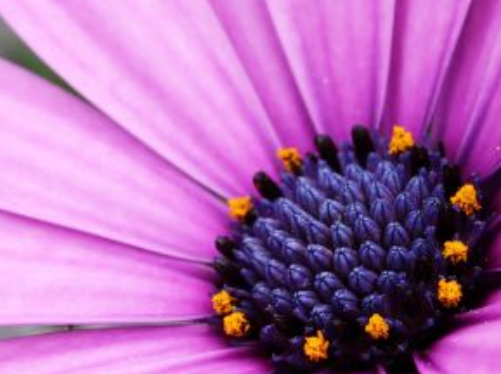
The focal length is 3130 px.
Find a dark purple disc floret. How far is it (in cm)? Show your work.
Location: (352, 253)
Opposite edges: (224, 326), (481, 184)
Size in pixels = √((481 - 224)² + (326 - 184)²) = 294 px
Physical size ≈ 1.3 cm
Distance = focal length × physical size / size in pixels = 3130 × 1.3 / 294 = 13.8 cm
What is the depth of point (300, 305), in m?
0.135
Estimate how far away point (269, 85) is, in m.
0.141
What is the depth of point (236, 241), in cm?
13.8
